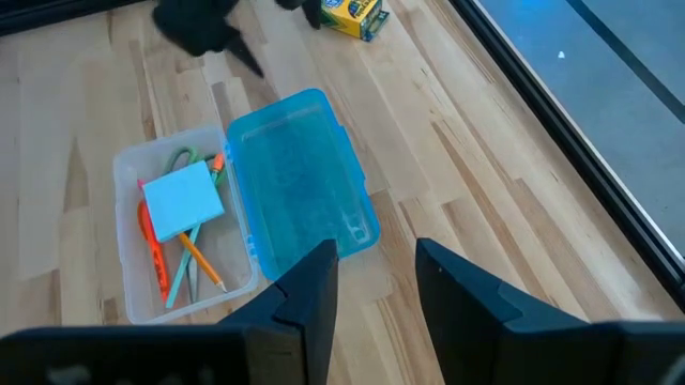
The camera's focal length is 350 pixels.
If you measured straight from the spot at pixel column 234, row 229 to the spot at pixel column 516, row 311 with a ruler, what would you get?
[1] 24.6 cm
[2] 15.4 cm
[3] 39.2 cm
[3] 39.2 cm
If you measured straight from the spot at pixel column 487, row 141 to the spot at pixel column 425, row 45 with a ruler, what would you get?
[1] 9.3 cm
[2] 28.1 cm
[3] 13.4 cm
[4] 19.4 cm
[4] 19.4 cm
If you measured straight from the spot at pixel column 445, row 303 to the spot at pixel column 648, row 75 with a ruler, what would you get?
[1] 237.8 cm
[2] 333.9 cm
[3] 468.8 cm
[1] 237.8 cm
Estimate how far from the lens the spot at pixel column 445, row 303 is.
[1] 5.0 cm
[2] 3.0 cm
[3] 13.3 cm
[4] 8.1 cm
[4] 8.1 cm
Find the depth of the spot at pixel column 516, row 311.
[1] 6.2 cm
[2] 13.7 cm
[1] 6.2 cm
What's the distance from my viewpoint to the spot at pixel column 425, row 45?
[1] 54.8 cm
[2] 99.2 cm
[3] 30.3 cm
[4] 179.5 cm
[1] 54.8 cm
